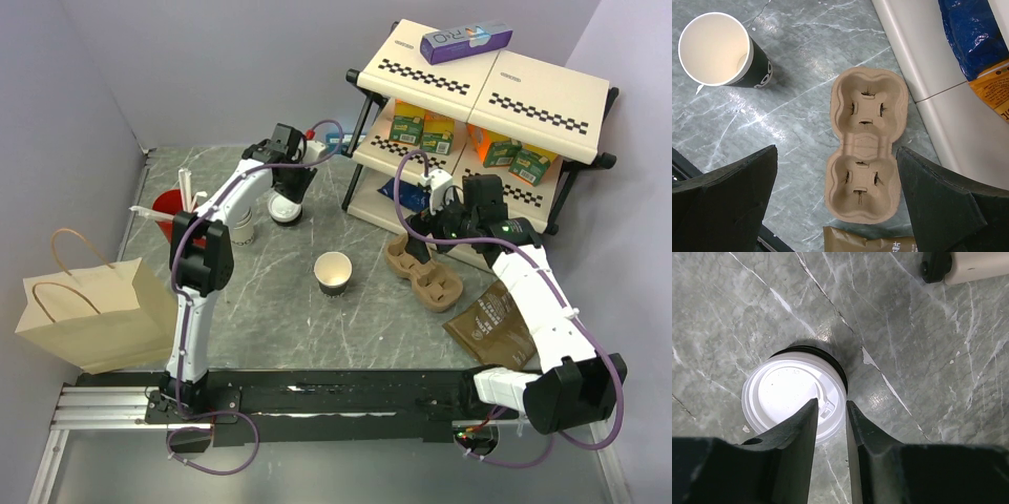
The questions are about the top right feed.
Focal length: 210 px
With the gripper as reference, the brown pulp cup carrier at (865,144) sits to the right.
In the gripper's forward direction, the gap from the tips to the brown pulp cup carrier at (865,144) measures 8 cm.
